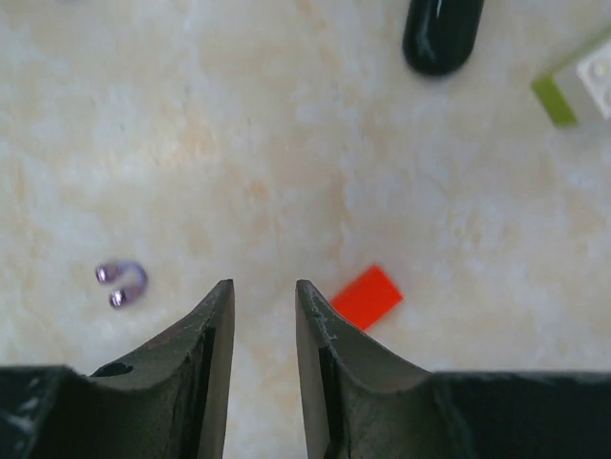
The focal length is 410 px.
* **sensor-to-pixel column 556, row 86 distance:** 0.242 m
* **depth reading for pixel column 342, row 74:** 0.249 m
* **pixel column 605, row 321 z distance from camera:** 0.283 m
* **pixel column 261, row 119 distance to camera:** 0.247 m
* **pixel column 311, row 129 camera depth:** 0.251 m
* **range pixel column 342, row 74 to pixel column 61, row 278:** 0.214 m
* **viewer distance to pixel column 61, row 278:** 0.248 m
